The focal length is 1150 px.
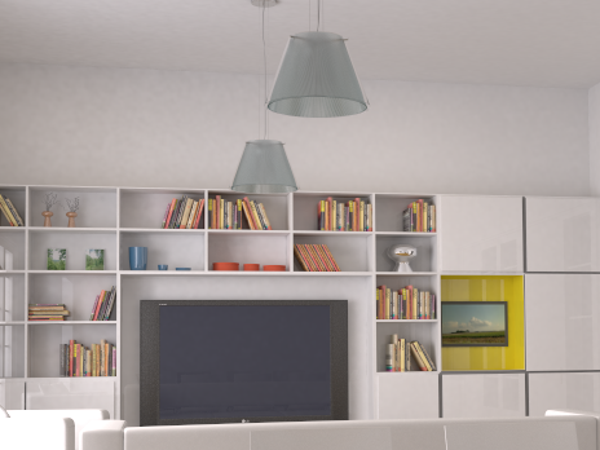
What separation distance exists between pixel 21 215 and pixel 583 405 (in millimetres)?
4796

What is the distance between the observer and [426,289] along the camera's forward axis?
379 inches

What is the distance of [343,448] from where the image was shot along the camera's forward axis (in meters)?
3.81

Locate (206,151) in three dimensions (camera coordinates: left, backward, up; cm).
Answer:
(76, -962, 59)

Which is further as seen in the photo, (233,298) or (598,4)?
(233,298)

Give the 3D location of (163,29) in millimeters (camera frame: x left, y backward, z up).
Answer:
(957, -8450, 1389)

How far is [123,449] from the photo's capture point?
5.19 m

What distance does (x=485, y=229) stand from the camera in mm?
9431

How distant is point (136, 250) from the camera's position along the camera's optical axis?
9.15 metres

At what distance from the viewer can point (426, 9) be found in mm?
7842

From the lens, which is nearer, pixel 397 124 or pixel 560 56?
pixel 560 56

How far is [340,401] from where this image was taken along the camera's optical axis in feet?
30.7

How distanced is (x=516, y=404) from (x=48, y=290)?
152 inches

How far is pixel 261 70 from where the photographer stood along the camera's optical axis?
9608mm

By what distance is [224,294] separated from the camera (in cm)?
942

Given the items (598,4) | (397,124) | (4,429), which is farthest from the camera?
(397,124)

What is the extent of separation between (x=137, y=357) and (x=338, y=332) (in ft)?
5.27

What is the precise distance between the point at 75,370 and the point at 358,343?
88.7 inches

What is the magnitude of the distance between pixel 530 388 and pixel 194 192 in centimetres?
318

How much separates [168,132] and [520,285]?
316 cm

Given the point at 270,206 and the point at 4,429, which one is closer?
the point at 4,429

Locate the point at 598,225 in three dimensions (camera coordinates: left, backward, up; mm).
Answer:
(-2527, -9554, 1)

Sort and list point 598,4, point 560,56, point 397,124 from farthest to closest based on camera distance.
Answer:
point 397,124
point 560,56
point 598,4
